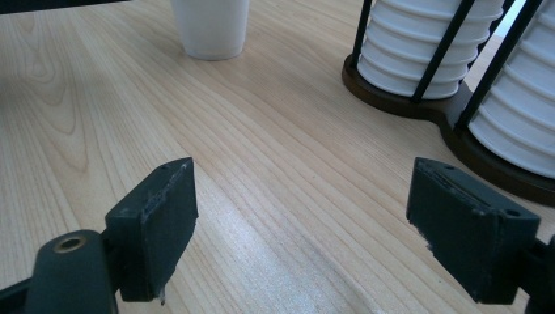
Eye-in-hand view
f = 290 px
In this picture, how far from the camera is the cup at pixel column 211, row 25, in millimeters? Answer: 245 mm.
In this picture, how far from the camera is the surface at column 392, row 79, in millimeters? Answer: 215 mm.
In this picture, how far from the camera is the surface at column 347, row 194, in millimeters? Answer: 162 mm.
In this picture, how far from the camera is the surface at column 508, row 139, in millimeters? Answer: 167 mm.
